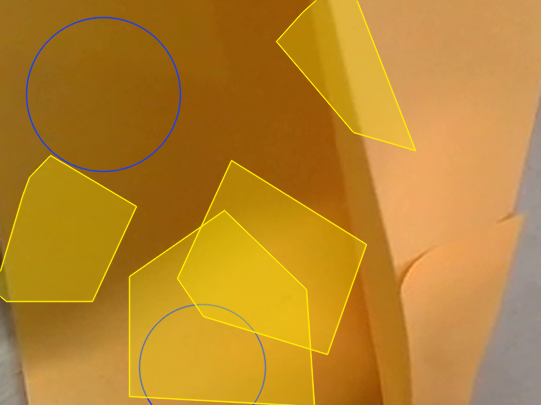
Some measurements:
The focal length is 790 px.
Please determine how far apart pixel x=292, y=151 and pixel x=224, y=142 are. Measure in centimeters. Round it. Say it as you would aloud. one centimetre
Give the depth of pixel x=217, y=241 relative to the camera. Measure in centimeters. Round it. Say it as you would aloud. ten centimetres
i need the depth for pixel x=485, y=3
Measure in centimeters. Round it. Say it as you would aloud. twelve centimetres
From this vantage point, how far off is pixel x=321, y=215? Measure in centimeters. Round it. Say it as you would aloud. eleven centimetres
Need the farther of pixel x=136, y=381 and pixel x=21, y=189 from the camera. pixel x=136, y=381
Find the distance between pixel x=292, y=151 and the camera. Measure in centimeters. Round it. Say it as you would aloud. ten centimetres
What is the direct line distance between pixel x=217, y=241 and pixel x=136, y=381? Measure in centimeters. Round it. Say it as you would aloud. two centimetres
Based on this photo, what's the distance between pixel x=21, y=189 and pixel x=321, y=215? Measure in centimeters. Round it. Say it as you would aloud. four centimetres
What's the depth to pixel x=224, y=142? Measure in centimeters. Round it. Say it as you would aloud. ten centimetres
